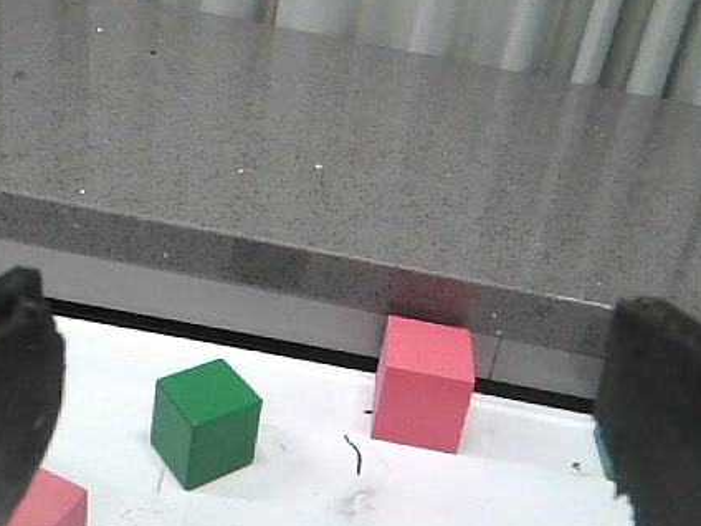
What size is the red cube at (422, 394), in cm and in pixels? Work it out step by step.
Physical size ≈ 8.0 cm
Edge pixels: (414, 443), (435, 325)
Size in pixels = √((435 − 414)² + (443 − 325)²) = 120 px
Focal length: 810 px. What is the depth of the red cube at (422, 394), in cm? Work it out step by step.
Distance from the camera = focal length × physical size ÷ size in pixels = 810 × 8.0 ÷ 120 = 54.0 cm
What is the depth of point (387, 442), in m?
0.548
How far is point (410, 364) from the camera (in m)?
0.533
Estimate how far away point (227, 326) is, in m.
0.617
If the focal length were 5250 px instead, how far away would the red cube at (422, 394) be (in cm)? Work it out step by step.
Distance from the camera = focal length × physical size ÷ size in pixels = 5250 × 8.0 ÷ 120 = 350.0 cm
